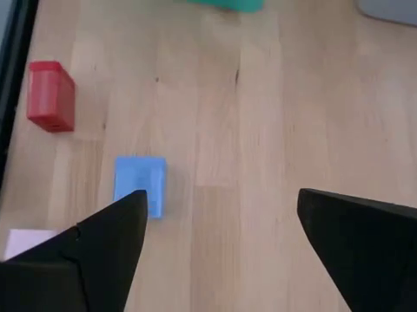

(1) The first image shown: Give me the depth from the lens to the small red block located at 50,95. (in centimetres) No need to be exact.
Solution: 25
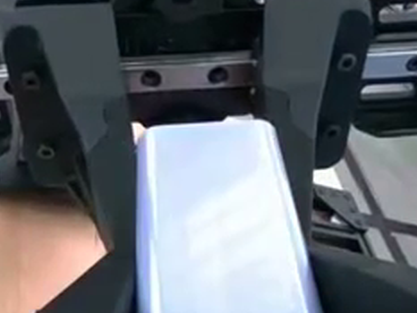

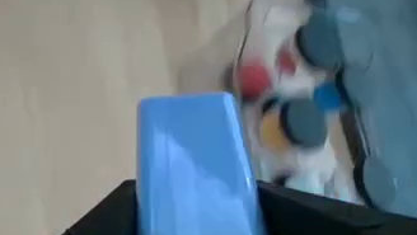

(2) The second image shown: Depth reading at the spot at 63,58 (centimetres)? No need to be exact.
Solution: 15
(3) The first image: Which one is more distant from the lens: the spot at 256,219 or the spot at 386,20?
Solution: spot at 386,20
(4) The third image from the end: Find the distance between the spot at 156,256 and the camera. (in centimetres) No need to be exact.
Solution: 27
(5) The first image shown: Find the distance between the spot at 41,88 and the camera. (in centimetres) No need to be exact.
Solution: 25
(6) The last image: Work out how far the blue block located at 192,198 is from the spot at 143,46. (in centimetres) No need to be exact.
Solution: 31
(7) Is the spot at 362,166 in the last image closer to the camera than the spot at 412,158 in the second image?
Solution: yes
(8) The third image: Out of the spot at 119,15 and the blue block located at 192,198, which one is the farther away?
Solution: spot at 119,15
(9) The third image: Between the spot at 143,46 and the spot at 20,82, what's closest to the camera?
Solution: spot at 20,82
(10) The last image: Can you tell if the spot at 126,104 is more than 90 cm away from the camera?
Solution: no
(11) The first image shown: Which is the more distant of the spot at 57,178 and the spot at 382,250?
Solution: spot at 57,178
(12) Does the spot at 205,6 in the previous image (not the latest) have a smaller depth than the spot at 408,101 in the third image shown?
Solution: yes
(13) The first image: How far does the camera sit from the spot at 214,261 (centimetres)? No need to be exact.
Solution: 27
